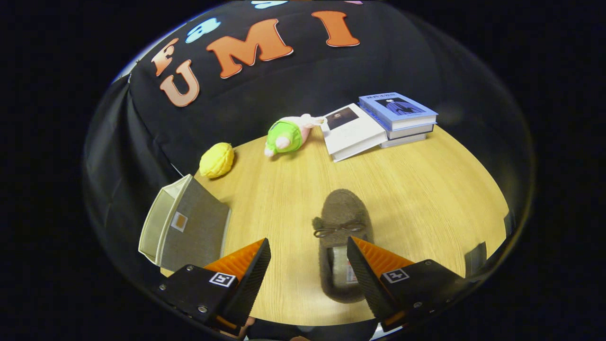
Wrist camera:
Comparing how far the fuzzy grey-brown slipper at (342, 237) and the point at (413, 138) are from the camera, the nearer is the fuzzy grey-brown slipper at (342, 237).
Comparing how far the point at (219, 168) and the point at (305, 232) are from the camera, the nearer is the point at (305, 232).
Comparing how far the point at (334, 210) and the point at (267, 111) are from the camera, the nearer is the point at (334, 210).
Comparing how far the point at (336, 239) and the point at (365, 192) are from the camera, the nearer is the point at (336, 239).
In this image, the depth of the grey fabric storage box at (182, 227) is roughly 22.1 cm.
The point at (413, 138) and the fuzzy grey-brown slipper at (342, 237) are 38.0 cm apart.
